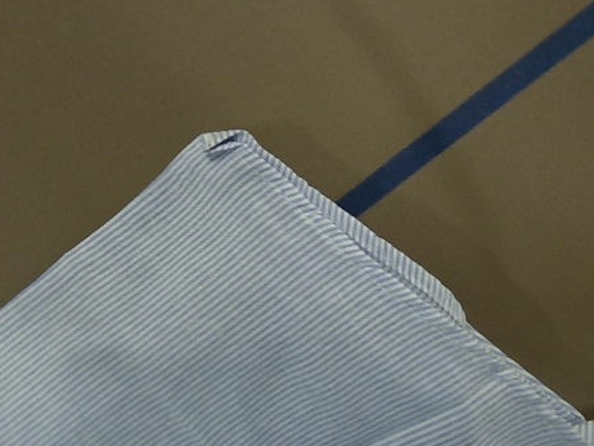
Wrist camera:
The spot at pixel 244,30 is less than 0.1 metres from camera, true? no
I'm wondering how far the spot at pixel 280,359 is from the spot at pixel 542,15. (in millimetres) ~156 millimetres
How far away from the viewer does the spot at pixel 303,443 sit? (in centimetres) Estimated at 23.6 centimetres.
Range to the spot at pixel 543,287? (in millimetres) It's 235 millimetres away.
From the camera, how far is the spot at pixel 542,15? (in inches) Approximately 8.7 inches.
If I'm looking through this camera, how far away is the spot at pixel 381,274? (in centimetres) Estimated at 21.8 centimetres.
